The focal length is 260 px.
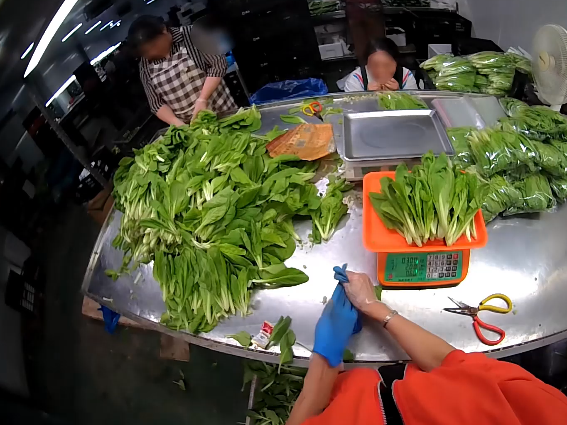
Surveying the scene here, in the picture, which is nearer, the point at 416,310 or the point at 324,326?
the point at 324,326

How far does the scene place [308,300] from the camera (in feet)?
2.062

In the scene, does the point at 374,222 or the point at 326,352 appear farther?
the point at 374,222

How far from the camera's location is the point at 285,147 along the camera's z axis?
95.3 cm

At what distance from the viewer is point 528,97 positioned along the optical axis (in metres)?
0.673

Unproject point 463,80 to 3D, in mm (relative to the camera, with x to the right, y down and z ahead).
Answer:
(841, -654, 884)

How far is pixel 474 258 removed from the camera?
0.532 metres

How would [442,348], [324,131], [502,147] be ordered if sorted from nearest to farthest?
1. [442,348]
2. [502,147]
3. [324,131]

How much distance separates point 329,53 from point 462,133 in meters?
2.468

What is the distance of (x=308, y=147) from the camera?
36.42 inches

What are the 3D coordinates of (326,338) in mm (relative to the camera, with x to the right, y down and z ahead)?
(70, 226, 415)

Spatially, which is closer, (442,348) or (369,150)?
(442,348)

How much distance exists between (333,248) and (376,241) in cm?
17.1

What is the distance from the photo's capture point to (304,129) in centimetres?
100.2

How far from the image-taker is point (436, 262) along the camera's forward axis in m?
0.514

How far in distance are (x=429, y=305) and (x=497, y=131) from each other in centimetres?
57.6

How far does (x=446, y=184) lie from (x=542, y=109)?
0.644 metres

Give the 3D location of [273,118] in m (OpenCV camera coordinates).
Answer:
(-0.055, -0.431, 1.130)

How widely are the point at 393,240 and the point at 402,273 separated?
9.6 cm

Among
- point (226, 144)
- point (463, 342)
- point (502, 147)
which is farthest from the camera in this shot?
point (226, 144)

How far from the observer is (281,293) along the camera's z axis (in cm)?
66.7

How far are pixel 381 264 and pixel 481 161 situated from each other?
1.409 feet

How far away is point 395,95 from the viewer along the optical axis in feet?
3.029
